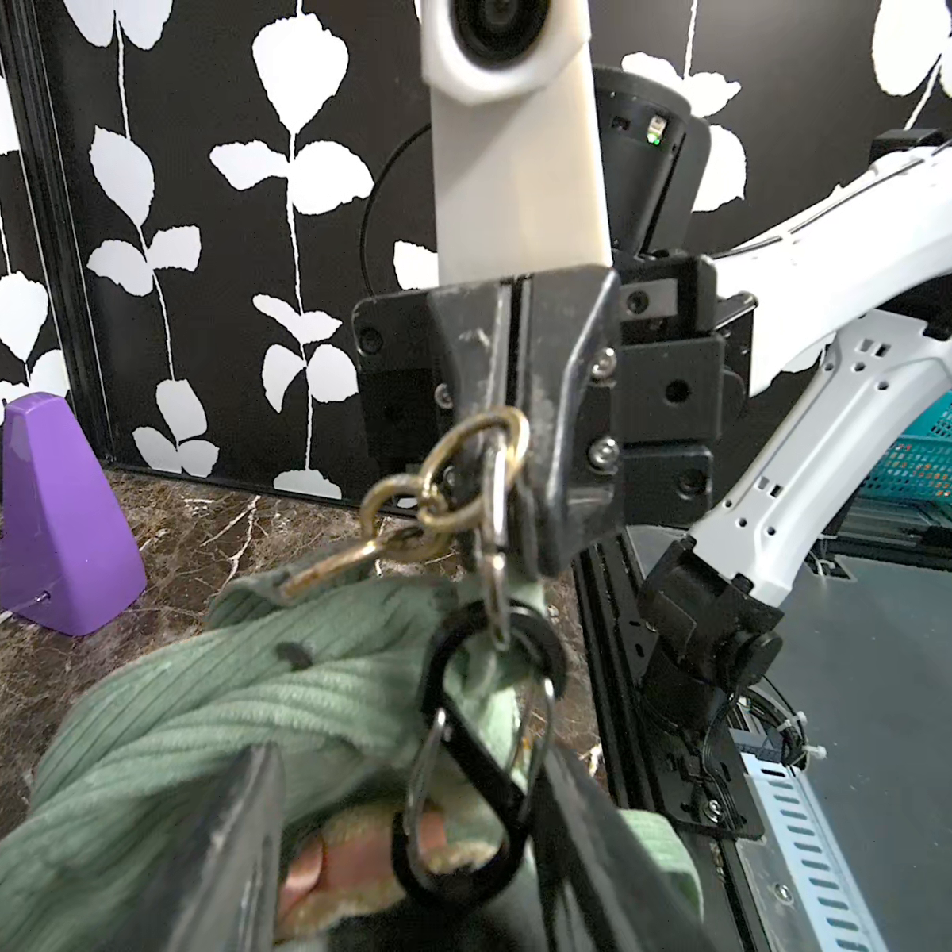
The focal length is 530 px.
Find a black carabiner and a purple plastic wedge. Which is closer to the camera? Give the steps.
Black carabiner: pixel (494, 781), depth ~ 8.2 cm
Purple plastic wedge: pixel (66, 550), depth ~ 47.0 cm
Compare the depths: 8.2 < 47.0
Answer: black carabiner
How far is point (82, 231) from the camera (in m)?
0.707
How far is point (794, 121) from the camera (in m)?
0.536
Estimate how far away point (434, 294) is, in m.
0.135
